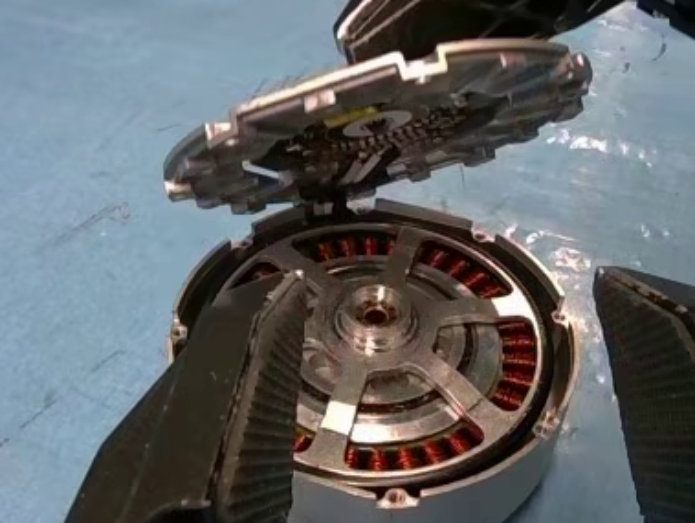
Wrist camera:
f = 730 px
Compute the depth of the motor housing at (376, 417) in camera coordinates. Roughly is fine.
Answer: Close to 14 centimeters.
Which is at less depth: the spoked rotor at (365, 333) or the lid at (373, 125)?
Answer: the lid
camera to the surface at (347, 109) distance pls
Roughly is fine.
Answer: Looks like 11 centimeters.
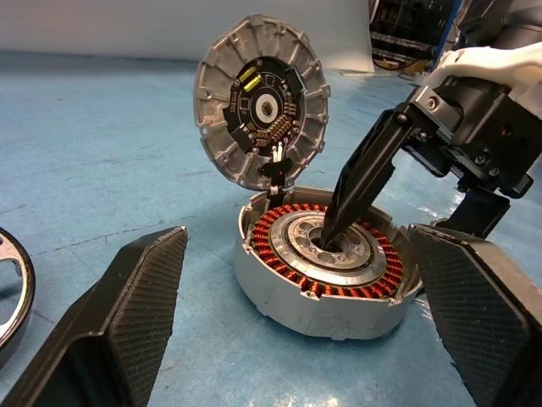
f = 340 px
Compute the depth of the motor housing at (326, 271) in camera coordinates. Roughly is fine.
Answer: Close to 16 centimeters.
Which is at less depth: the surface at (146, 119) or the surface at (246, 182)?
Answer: the surface at (246, 182)
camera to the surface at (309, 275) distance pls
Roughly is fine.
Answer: Looks like 15 centimeters.
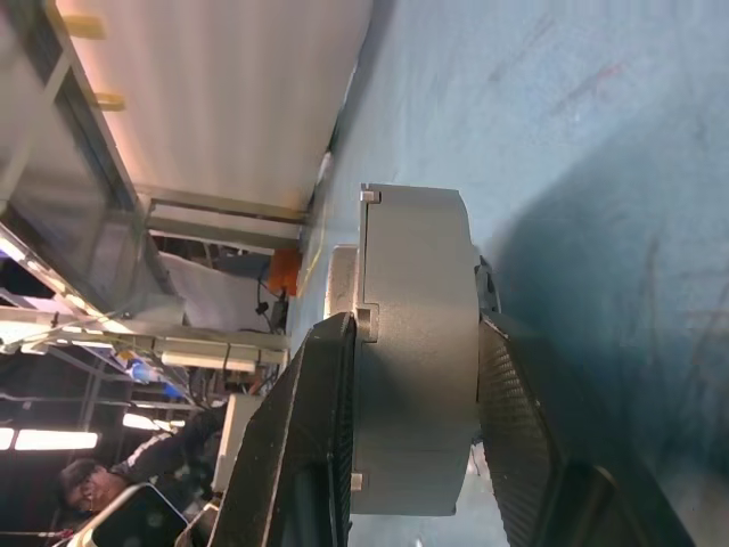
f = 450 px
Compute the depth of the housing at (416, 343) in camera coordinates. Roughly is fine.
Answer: Close to 9 centimeters.
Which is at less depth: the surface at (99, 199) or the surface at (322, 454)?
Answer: the surface at (322, 454)
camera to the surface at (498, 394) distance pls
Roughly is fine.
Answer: Looks like 8 centimeters.
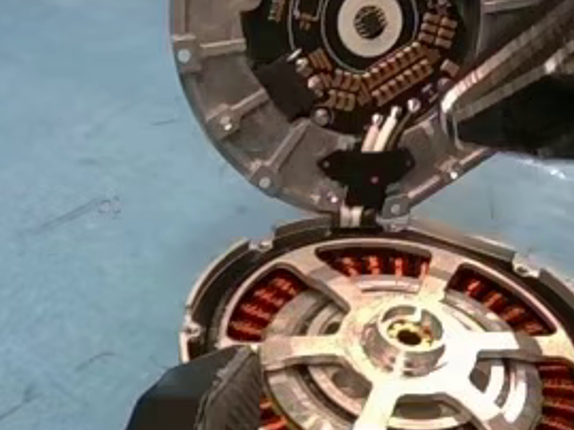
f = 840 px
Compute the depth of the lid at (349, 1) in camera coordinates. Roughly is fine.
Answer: Close to 18 centimeters.
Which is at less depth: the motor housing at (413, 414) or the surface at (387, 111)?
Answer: the motor housing at (413, 414)
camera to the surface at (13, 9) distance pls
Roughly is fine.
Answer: Looks like 39 centimeters.
